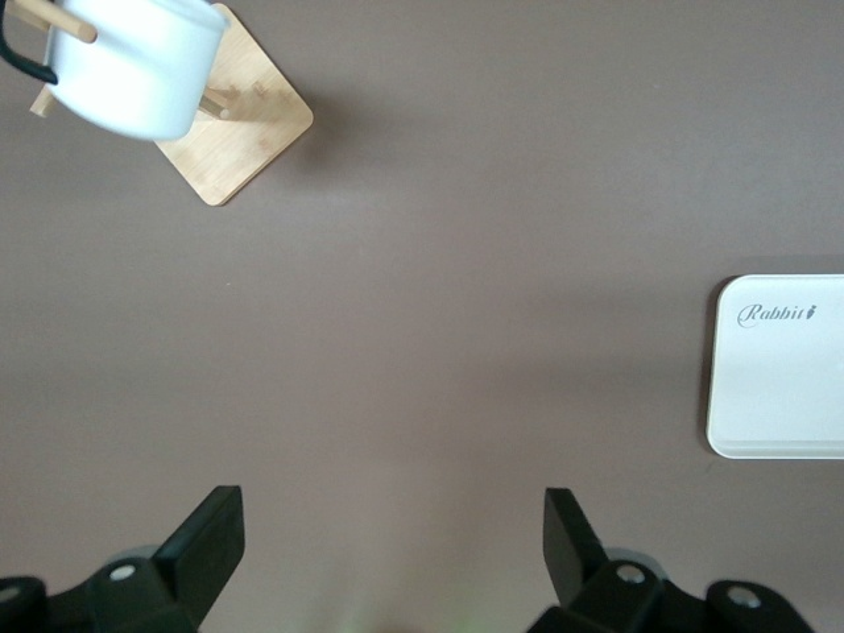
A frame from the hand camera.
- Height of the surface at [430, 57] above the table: 0 millimetres
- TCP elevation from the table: 446 millimetres
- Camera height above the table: 597 millimetres
